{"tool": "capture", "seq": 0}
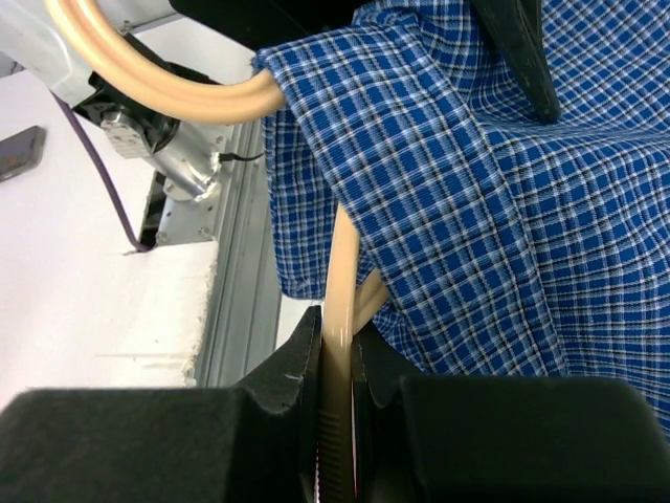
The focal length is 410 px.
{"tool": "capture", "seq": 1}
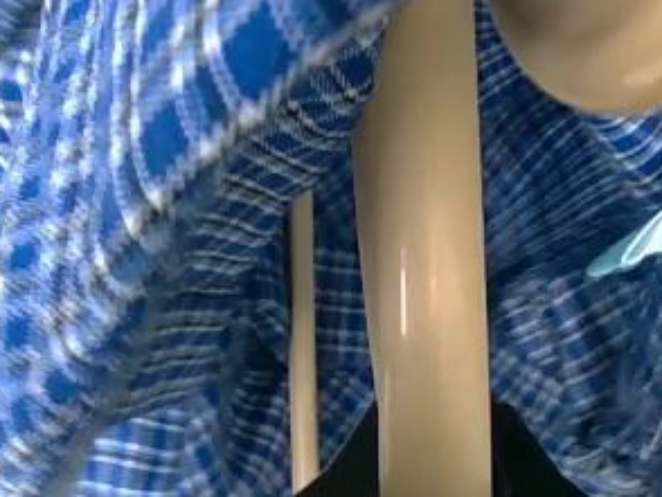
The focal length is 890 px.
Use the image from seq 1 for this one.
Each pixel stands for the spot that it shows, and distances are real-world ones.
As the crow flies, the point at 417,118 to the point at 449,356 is 3 centimetres.
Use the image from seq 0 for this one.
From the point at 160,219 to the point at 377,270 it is 44 centimetres.
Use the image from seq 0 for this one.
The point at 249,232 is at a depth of 47 centimetres.
